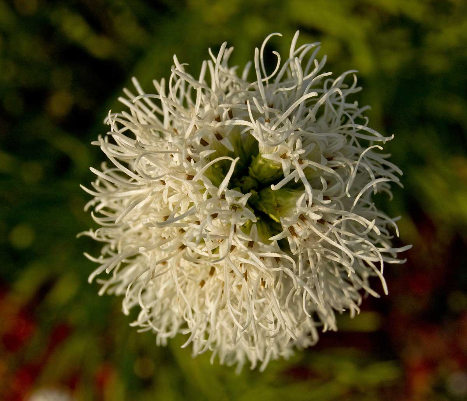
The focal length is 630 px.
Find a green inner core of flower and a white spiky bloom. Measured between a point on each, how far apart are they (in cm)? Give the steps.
Green inner core of flower: at (256, 184), depth: about 8.7 cm
White spiky bloom: at (243, 204), depth: about 8.1 cm
Difference in the image plane: about 0.3 cm
Depth difference = 8.7 - 8.1 = 0.6 cm
Straight-line distance = sqrt(difference in the image plane^2 + depth difference^2) = sqrt(0.3^2 + 0.6^2) = 0.7 cm
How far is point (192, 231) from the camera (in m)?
0.081
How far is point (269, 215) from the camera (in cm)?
8.6
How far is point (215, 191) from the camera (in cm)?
8.1
